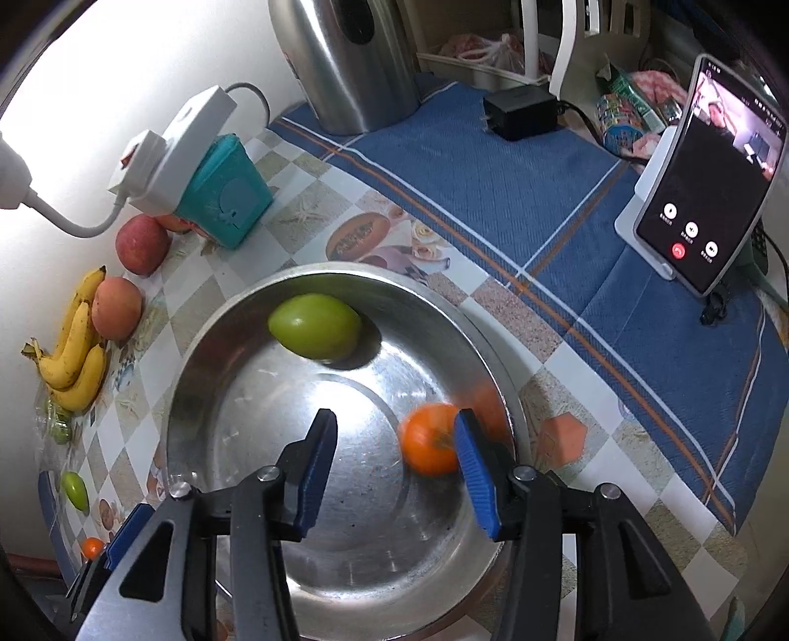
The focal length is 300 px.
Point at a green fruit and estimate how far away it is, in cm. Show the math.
Pixel: (316, 326)
Edge pixels: (300, 355), (330, 296)
Size in pixels = sqrt((330 - 300)^2 + (355 - 296)^2) = 66 px
Real size ≈ 3.8 cm
Depth = focal length * real size / size in pixels = 300 * 3.8 / 66 = 17.3 cm
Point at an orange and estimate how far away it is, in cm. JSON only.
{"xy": [425, 430], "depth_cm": 13.5}
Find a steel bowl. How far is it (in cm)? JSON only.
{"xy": [395, 557], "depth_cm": 14.2}
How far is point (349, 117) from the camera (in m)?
0.252
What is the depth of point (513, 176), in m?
0.208
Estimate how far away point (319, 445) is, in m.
0.090
